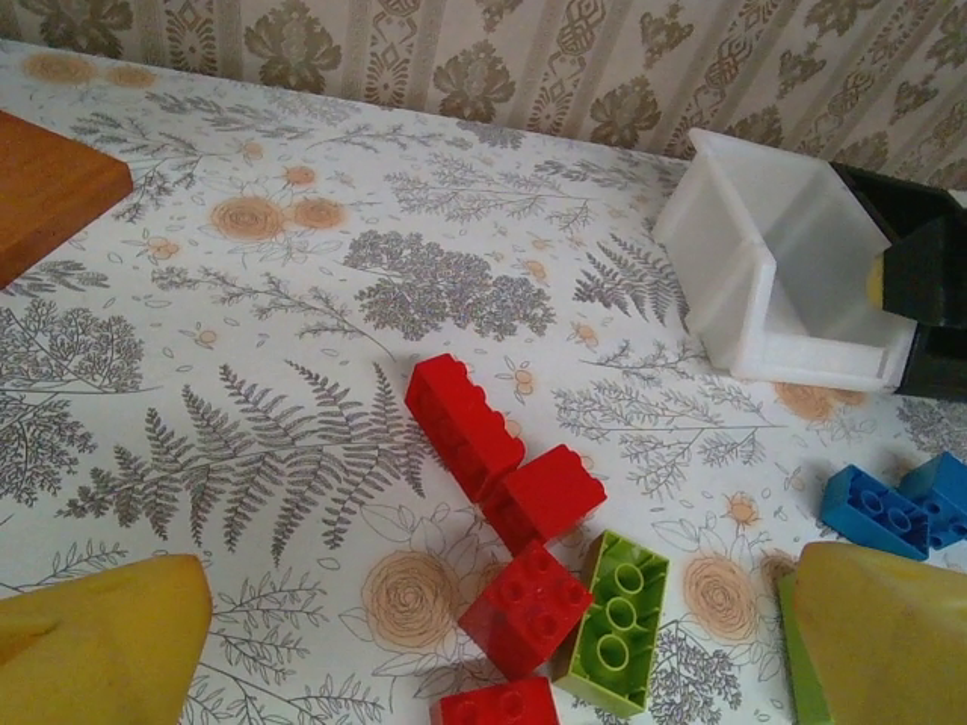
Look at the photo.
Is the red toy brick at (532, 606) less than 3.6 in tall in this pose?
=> yes
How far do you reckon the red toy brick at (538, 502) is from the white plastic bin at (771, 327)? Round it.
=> 11 in
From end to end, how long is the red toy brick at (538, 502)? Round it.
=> 2 in
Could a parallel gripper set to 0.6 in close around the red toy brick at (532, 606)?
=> no
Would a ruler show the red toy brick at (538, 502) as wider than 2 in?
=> no
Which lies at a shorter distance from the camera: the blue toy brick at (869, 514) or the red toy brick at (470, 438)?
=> the red toy brick
